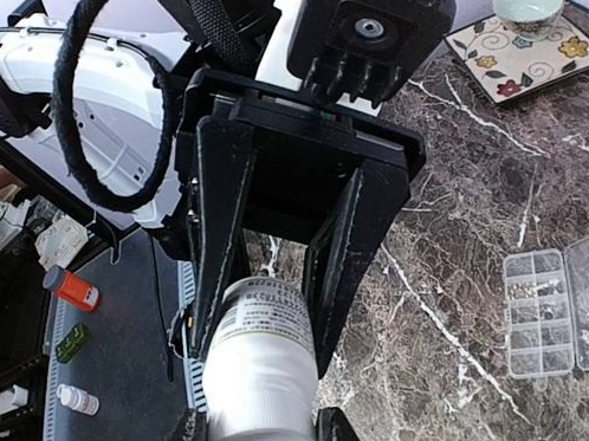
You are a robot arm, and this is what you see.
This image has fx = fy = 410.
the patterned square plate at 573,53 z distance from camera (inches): 18.6
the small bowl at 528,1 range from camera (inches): 20.3
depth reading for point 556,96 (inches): 18.5
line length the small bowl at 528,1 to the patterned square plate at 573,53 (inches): 4.6
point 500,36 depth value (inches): 22.1
